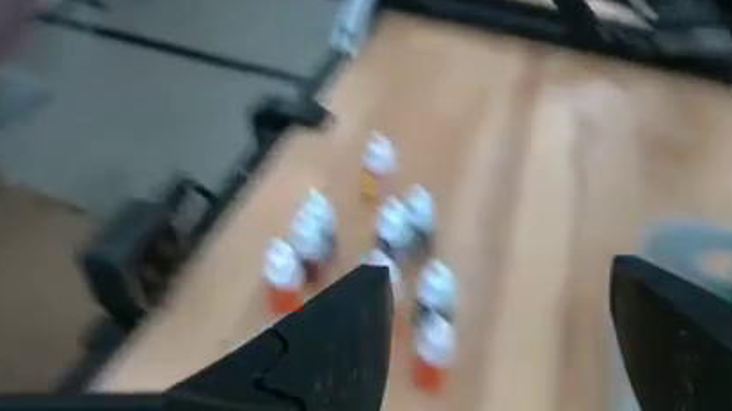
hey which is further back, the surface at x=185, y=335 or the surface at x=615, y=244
surface at x=615, y=244
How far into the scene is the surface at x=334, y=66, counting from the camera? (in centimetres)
53.8
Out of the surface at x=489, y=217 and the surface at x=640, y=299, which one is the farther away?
surface at x=489, y=217
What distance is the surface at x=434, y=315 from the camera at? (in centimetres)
28.7
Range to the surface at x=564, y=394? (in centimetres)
30.1
